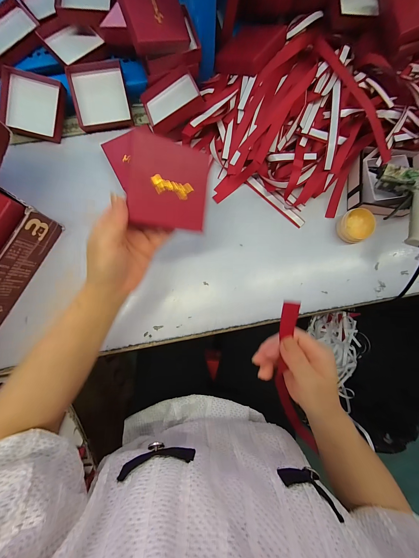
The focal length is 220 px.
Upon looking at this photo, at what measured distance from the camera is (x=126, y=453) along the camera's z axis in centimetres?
24.4

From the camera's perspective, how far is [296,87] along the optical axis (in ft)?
1.121

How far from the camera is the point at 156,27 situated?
32.4cm

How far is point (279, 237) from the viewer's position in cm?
37.9

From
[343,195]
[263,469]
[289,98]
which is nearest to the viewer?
[263,469]

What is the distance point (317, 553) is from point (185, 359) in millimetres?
391

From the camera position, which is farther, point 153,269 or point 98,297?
point 153,269

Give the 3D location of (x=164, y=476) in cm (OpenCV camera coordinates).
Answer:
(-4.1, 18.1, 19.7)

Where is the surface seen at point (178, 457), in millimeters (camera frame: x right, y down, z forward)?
(-31, 183, 221)

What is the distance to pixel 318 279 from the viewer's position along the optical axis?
37.1 centimetres

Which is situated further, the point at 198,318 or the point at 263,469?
the point at 198,318

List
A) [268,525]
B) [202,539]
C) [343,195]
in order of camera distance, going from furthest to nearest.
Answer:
[343,195] → [268,525] → [202,539]

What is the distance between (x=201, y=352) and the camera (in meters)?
0.551

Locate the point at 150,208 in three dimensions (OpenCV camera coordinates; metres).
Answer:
(-0.062, -0.075, 0.228)

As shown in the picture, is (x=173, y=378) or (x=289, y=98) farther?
(x=173, y=378)

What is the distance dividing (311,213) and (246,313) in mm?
211

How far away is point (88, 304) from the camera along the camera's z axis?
0.754 ft

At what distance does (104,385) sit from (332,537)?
2.429 feet

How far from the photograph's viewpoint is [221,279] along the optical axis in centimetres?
36.8

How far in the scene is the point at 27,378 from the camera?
0.224 m

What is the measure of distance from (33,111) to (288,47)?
459mm

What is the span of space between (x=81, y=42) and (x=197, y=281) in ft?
1.594

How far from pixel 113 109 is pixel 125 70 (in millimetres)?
84
